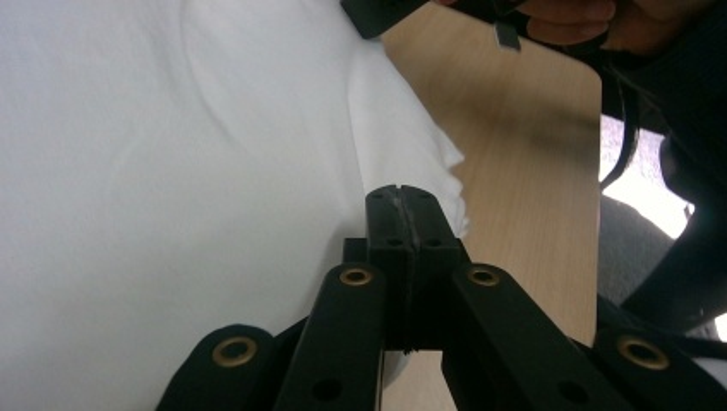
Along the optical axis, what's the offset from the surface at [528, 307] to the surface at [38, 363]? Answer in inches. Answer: 2.2 in
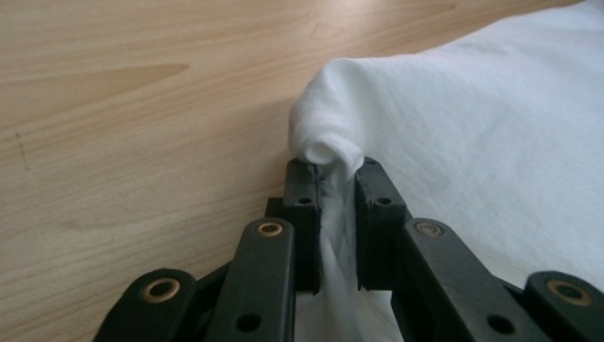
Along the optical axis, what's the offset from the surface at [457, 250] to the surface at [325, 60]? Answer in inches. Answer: 3.5 in
